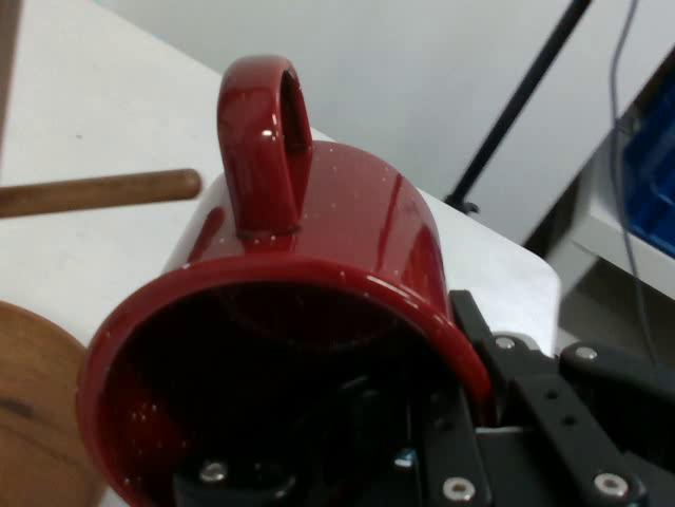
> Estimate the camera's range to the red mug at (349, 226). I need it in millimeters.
141 mm
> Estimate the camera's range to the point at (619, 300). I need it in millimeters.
1355 mm
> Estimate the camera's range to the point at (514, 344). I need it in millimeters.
149 mm
